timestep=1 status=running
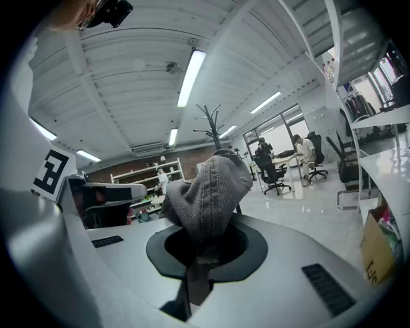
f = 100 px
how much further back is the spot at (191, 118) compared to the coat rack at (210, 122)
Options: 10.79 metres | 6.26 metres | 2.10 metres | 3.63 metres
2.10 metres
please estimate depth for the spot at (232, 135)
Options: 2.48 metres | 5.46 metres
5.46 metres
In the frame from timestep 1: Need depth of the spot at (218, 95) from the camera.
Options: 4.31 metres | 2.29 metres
2.29 metres
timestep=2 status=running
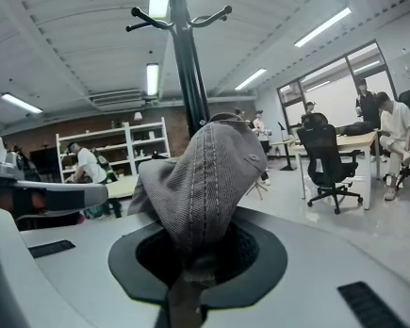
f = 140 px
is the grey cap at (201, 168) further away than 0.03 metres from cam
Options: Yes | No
Yes
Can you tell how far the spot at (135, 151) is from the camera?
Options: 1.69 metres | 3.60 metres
3.60 metres
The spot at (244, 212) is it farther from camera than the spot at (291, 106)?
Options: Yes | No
No
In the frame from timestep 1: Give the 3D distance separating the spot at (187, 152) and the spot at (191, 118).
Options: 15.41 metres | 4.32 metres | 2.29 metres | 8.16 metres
2.29 metres
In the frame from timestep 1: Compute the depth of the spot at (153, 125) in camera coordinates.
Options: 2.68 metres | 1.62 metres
2.68 metres
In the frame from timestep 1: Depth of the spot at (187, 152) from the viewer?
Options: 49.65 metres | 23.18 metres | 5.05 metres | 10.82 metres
5.05 metres
